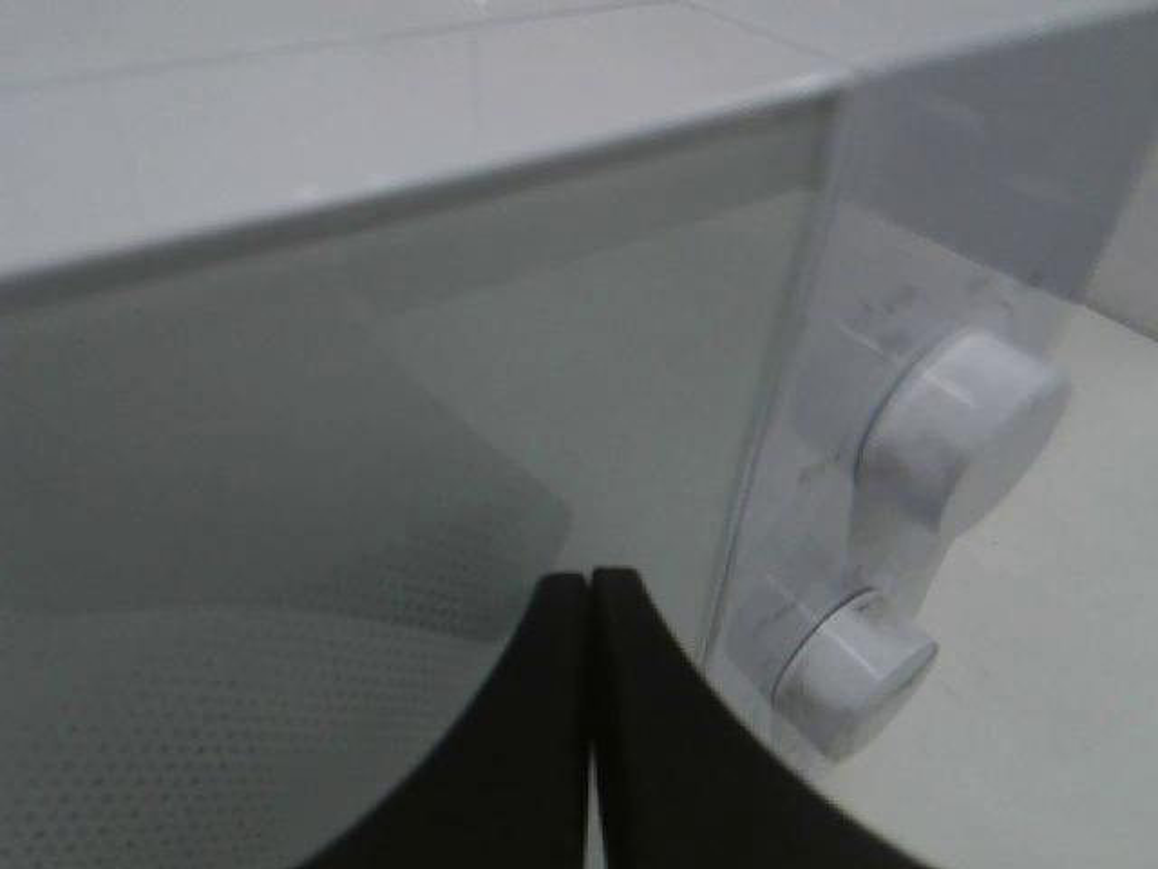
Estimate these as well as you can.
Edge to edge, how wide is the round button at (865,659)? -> It's about 35 mm across.
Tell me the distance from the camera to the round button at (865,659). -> I'd say 203 mm.
